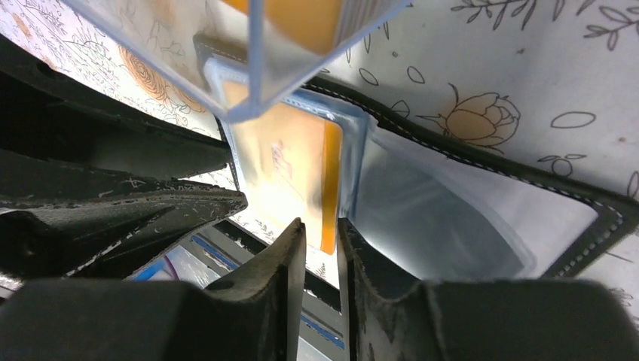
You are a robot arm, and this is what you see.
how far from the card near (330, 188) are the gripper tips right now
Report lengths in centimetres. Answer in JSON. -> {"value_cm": 2.1}
